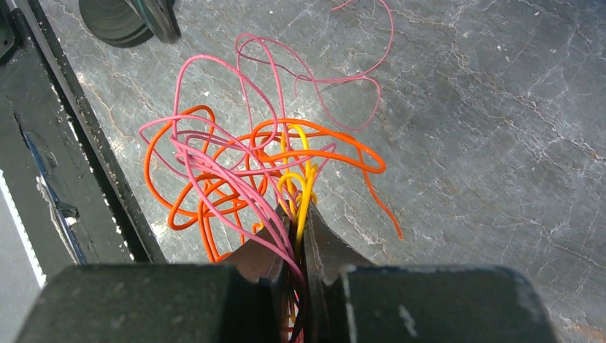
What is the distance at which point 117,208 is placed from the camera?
13.00 inches

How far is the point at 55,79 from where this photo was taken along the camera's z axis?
36.3 centimetres

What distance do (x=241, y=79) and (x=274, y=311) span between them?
26.8 centimetres

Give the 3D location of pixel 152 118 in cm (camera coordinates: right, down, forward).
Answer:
(-15.5, -5.4, 32.1)

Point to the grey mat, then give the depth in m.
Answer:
[503, 104], 0.234 m

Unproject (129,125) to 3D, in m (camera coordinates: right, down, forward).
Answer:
(-0.183, -0.049, 0.329)

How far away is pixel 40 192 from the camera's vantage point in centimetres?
35.4

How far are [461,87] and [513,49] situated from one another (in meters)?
0.045

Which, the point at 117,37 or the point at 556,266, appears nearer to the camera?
the point at 556,266

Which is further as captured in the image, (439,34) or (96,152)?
(96,152)

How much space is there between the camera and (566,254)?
22.0 cm

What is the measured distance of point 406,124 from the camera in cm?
25.3

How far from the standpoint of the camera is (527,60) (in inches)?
9.10

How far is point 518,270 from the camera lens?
8.96 inches

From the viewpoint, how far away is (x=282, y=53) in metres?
0.284

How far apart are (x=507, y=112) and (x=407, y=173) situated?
8.4cm

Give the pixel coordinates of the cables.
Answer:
[233,177]

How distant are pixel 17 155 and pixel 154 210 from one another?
20.3 centimetres
